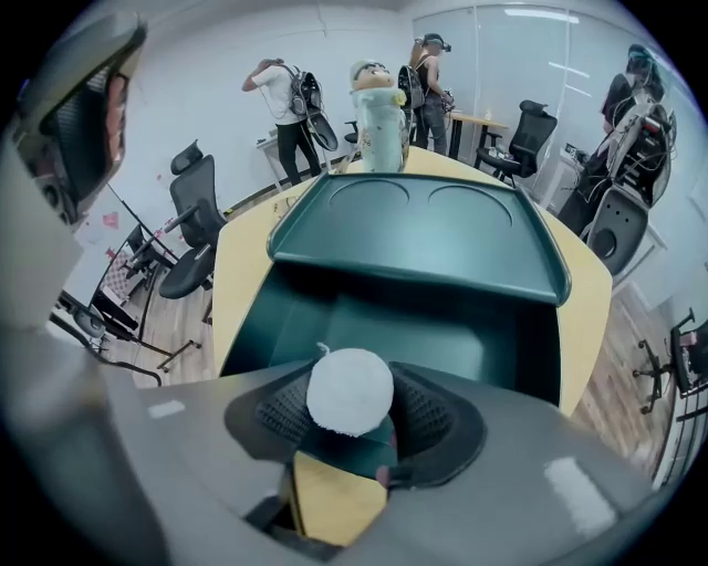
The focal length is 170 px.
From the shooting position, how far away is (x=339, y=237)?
0.420ft

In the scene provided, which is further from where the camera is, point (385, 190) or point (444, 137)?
point (444, 137)

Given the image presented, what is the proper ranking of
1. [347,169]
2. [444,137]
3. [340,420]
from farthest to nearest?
[444,137]
[347,169]
[340,420]

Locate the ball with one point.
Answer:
(351,390)

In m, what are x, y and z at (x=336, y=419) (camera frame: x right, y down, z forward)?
(-0.011, 0.075, 0.073)

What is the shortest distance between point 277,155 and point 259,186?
504 millimetres

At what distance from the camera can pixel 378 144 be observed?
208 millimetres

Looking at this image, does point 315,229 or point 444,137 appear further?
point 444,137

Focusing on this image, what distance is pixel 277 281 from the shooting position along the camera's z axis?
134mm

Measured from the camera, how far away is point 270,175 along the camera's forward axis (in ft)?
6.461

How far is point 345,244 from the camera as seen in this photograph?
0.123 m

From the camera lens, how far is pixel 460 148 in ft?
5.994

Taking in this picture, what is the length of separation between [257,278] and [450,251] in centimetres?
22.5

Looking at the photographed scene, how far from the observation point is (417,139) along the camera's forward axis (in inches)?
54.77

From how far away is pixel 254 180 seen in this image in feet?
6.290

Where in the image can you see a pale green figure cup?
[378,101]

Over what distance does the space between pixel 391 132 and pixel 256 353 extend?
12.41 inches

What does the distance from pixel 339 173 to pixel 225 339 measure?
0.275 m

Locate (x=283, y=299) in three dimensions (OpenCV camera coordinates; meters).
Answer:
(-0.067, 0.018, 0.146)
